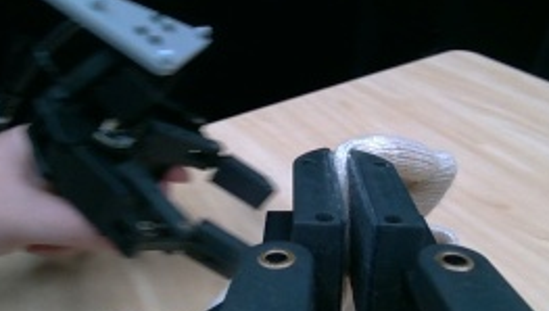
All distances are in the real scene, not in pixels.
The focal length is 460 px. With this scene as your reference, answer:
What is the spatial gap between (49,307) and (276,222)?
0.845ft

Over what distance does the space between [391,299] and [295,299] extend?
0.02m

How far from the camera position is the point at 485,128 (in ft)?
1.44

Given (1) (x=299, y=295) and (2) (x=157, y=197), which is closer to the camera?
(1) (x=299, y=295)

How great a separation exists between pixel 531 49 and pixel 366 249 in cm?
156.4

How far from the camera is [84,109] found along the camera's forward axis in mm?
223

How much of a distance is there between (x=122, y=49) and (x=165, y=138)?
81mm

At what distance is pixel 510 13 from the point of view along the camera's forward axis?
1.37 m

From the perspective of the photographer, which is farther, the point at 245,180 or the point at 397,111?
the point at 397,111

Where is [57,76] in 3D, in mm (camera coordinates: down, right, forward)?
(-34, -94, 205)

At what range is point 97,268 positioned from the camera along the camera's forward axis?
31.5cm

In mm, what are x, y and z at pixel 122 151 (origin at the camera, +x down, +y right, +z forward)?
(-2, -75, 231)

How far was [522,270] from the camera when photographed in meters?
0.29

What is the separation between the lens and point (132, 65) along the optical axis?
0.20 meters

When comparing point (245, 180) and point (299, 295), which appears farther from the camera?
point (245, 180)

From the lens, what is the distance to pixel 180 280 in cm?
30.2

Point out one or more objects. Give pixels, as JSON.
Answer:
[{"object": "sock", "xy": [408, 165]}]

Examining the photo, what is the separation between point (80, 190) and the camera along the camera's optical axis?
0.21 m
